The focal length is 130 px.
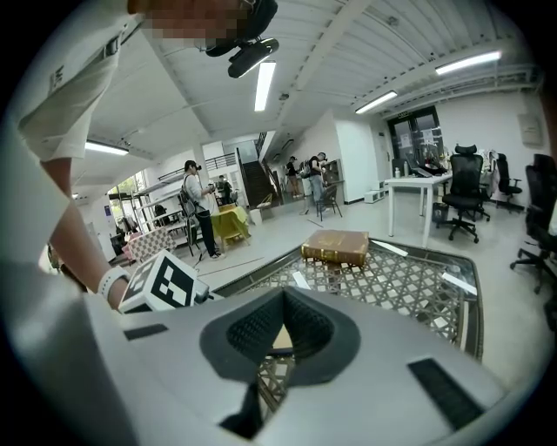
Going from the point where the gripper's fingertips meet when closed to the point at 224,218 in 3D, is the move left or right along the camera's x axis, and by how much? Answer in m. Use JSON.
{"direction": "left", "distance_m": 0.979}

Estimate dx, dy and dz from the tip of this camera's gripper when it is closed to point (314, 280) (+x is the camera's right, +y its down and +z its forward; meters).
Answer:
(0.105, 0.122, 0.265)

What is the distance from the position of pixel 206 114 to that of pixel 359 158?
4168mm

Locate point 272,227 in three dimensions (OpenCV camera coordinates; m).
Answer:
(-0.215, 0.141, 3.123)

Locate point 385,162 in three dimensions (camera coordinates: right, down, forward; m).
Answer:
(3.547, -2.044, 3.627)

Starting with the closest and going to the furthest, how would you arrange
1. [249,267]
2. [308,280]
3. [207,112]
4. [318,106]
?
[308,280]
[249,267]
[207,112]
[318,106]

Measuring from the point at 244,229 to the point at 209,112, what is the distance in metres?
2.72

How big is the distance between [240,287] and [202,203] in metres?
1.93

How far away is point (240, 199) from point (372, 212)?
16.057ft

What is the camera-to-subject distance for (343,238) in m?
0.46

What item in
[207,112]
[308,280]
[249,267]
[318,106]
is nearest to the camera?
[308,280]

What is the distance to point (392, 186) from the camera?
1305mm

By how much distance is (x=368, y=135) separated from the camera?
3293 mm

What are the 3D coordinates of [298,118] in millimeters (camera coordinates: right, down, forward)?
(497, -3166, 3437)

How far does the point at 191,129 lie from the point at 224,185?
1.87 m

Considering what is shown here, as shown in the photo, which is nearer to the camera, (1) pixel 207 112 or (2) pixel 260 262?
(2) pixel 260 262

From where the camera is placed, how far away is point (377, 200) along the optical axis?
10.656 ft

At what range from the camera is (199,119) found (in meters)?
2.18

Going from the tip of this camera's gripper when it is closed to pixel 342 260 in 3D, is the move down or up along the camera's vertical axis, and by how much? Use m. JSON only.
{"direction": "down", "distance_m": 0.066}

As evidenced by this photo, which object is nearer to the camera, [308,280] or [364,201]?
[308,280]

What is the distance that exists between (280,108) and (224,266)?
3.83 m

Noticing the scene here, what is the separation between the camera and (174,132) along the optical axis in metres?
2.35

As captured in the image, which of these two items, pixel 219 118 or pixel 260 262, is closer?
pixel 260 262

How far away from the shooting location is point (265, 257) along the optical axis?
189.6 cm

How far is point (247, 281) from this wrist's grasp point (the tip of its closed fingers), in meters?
0.37

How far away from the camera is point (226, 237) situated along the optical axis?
7.567ft

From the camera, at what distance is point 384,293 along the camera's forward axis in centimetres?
25.2
